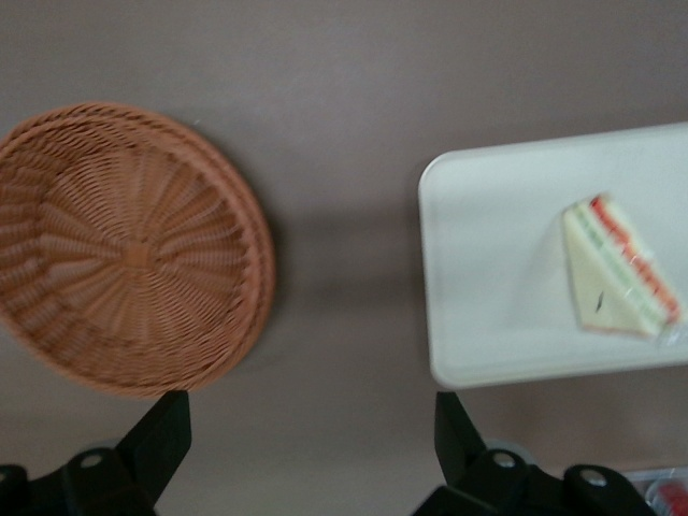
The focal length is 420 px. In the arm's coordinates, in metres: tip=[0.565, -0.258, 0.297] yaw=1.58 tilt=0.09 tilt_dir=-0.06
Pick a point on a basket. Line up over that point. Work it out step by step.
Basket: pixel (137, 257)
Going straight down, the gripper lands at: (335, 242)
Error right in the image ≈ -0.209 m
Error up in the image ≈ -0.011 m
Image right, in the arm's axes = (cos(yaw), sin(yaw)) = (cos(1.58), sin(1.58)) = (-0.009, 1.000)
Image up, in the arm's axes = (-sin(yaw), cos(yaw)) = (-1.000, -0.009)
Move = error right × image right + error up × image up = -0.209 × (-0.009, 1.000) + (-0.011) × (-1.000, -0.009) = (0.013, -0.209) m
New position = tip + move = (0.565, -0.258) + (0.013, -0.209) = (0.578, -0.467) m
Distance to move = √(0.013² + (-0.209)²) = 0.209 m
Already lined up (within 0.02 m)? 0.209 ≥ 0.02, so no
